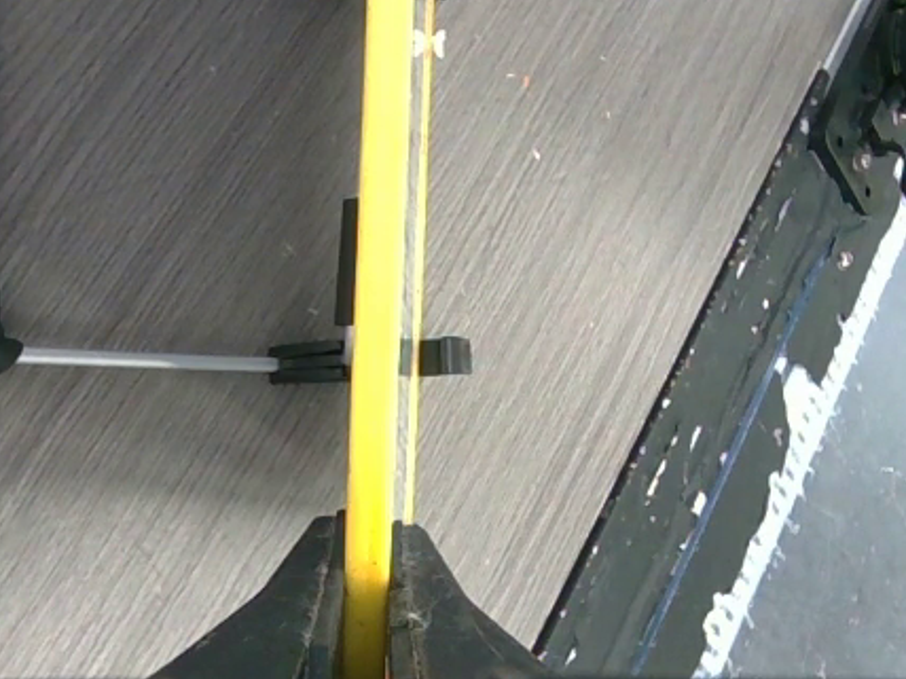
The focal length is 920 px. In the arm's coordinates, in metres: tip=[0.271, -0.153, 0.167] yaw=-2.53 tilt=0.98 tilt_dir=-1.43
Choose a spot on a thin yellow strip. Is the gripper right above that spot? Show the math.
Thin yellow strip: pixel (386, 127)
Where the gripper would land: (79, 473)
Offset right in the picture ≈ -0.016 m (as if seen from straight overhead; perspective puts the point's pixel right of the landing spot)
Offset up in the picture ≈ 0.057 m
Picture right, in the arm's axes = (cos(yaw), sin(yaw)) = (cos(-2.53), sin(-2.53)) = (-0.819, -0.574)
Picture up, in the arm's axes = (-sin(yaw), cos(yaw)) = (0.574, -0.819)
Move = offset right × picture right + offset up × picture up = -0.016 × (-0.819, -0.574) + 0.057 × (0.574, -0.819) = (0.046, -0.037) m
Target = tip + move = (0.271, -0.153) + (0.046, -0.037) = (0.317, -0.190) m
Distance to move = √(0.046² + (-0.037)²) = 0.059 m
Lined up (within 0.02 m)? 0.059 ≥ 0.02, so no
